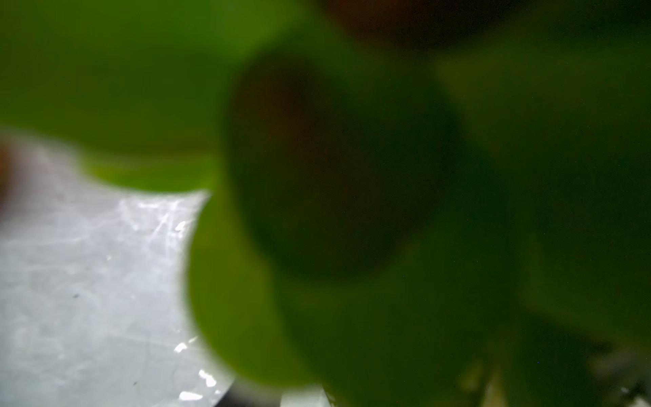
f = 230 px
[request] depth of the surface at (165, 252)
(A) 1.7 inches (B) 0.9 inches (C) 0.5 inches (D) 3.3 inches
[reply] D
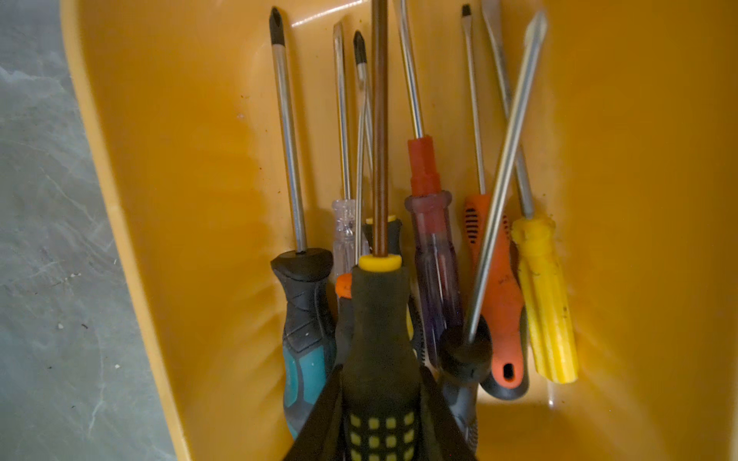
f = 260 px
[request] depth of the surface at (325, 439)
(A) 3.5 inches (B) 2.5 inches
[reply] B
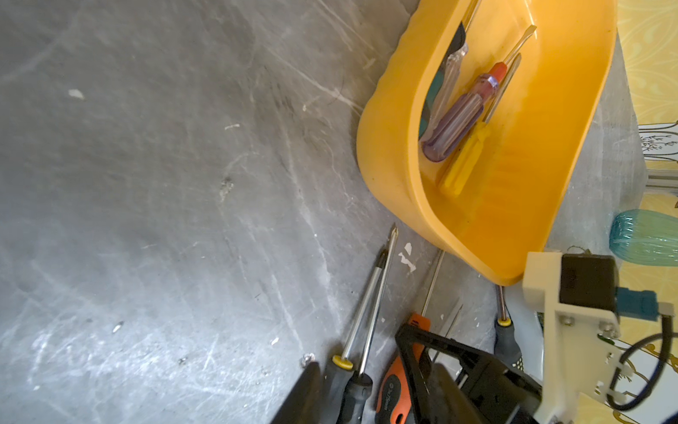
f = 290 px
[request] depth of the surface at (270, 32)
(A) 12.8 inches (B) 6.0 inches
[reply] B
